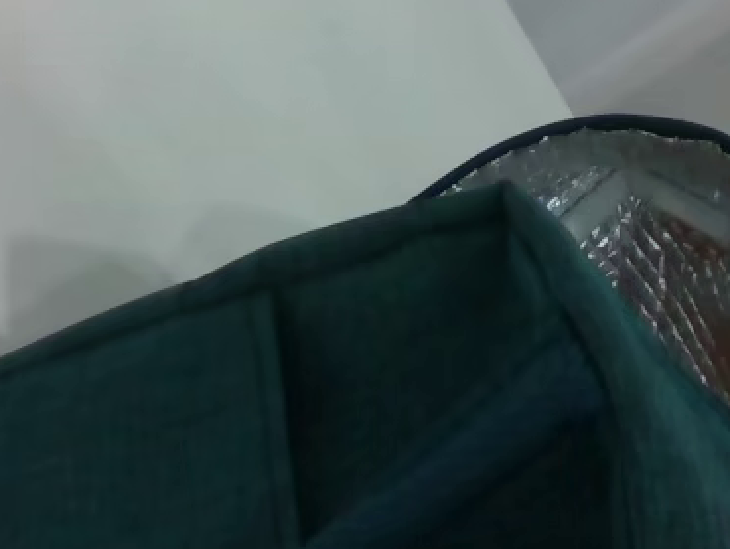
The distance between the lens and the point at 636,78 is 55.8 in.
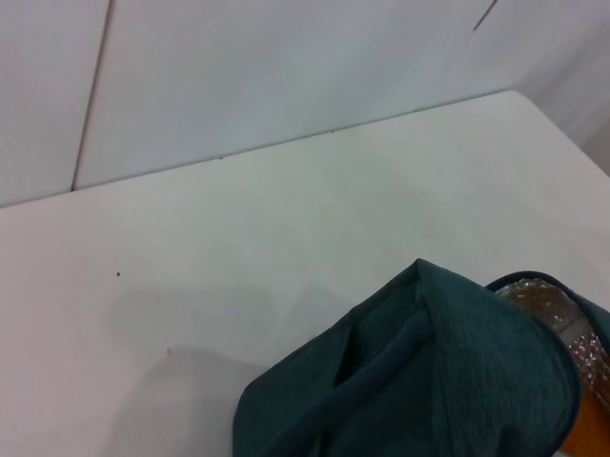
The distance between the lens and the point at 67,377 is 12.1 in.
